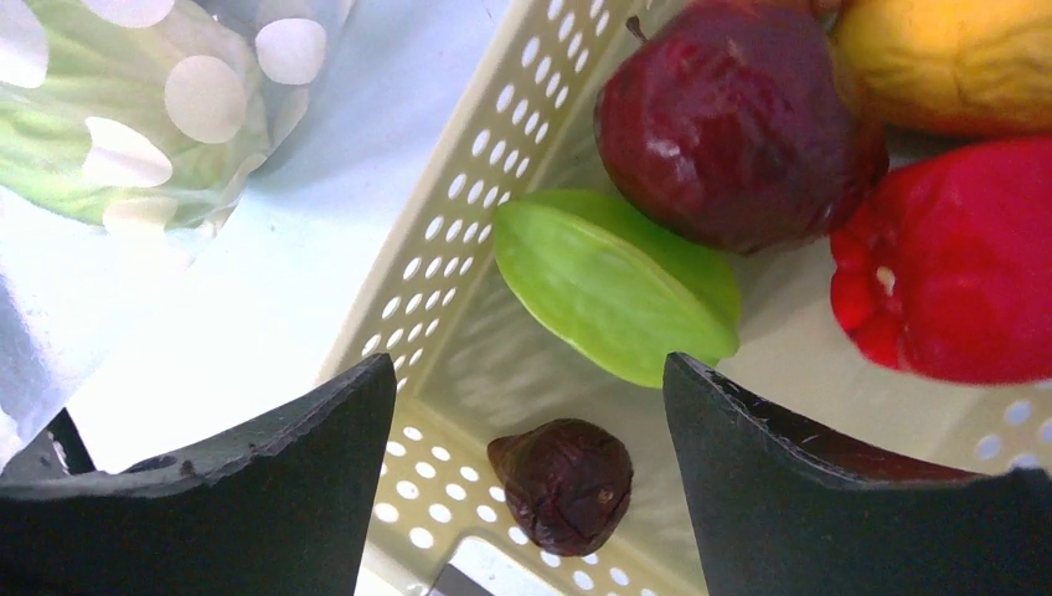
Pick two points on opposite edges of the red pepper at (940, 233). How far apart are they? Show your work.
Actual size ≈ 6.3 cm
Endpoints: (940, 155), (940, 379)
Size in pixels = 379 − 155 = 224 px
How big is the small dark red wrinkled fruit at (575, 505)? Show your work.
Actual size ≈ 5.0 cm
Endpoints: (547, 423), (591, 553)
Size in pixels = √((591 − 547)² + (553 − 423)²) = 137 px
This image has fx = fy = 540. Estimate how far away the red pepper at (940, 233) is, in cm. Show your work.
Depth = focal length × actual size ÷ size in pixels = 540 × 6.3 ÷ 224 = 15.2 cm
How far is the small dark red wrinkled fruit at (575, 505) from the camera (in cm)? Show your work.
Depth = focal length × actual size ÷ size in pixels = 540 × 5.0 ÷ 137 = 19.7 cm
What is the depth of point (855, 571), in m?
0.063
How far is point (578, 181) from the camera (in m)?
0.222
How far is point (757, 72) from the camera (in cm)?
14.2
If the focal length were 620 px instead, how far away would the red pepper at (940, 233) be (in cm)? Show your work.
Depth = focal length × actual size ÷ size in pixels = 620 × 6.3 ÷ 224 = 17.4 cm
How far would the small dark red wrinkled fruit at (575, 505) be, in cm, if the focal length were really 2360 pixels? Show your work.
Depth = focal length × actual size ÷ size in pixels = 2360 × 5.0 ÷ 137 = 86.1 cm
